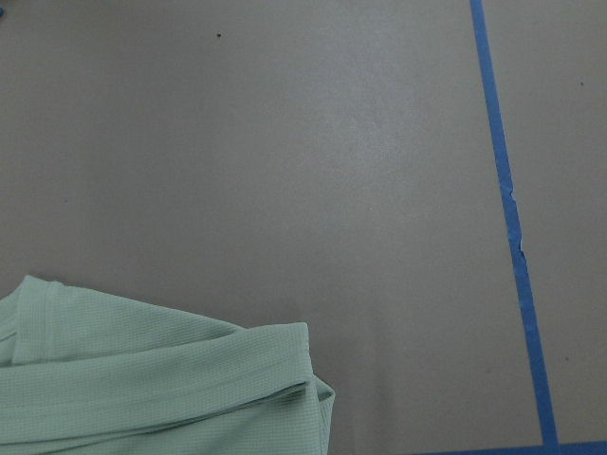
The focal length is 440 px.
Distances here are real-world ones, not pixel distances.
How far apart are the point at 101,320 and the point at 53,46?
0.744 ft

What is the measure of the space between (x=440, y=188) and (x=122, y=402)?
26.5 centimetres

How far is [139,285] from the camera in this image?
0.305m

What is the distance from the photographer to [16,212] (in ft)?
1.043

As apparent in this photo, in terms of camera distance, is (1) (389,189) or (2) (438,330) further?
(1) (389,189)

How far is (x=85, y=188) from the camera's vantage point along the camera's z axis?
32.3 centimetres

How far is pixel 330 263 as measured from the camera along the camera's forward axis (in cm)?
31.1

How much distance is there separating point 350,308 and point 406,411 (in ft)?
0.247

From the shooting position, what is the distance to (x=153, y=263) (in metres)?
0.309

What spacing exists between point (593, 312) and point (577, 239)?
0.172 ft

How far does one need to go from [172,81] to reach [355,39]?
152 mm

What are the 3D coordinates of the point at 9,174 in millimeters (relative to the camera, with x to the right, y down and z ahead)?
(-220, -38, 325)

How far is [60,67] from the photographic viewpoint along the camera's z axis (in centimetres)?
34.9

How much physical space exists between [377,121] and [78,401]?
287mm

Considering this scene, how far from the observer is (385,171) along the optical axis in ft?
1.083

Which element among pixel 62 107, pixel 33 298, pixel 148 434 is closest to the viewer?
pixel 148 434

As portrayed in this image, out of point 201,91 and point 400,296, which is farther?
point 201,91

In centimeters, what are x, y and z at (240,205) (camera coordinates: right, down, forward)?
(-4.7, -1.5, 32.1)

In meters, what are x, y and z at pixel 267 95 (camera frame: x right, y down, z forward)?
(-0.029, -0.103, 0.346)

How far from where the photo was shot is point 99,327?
0.977 ft

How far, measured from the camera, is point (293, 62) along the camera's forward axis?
13.92 inches

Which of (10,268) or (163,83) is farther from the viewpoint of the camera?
(163,83)

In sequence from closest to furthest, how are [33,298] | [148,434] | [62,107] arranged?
[148,434]
[33,298]
[62,107]
